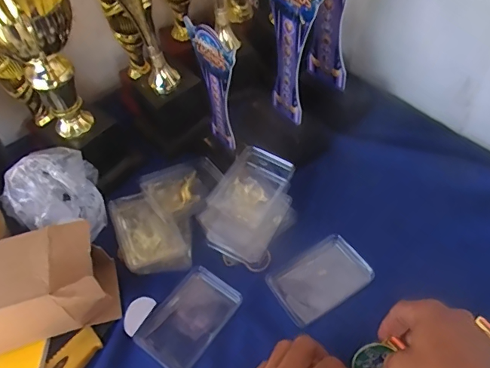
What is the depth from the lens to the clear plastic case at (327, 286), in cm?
48.5
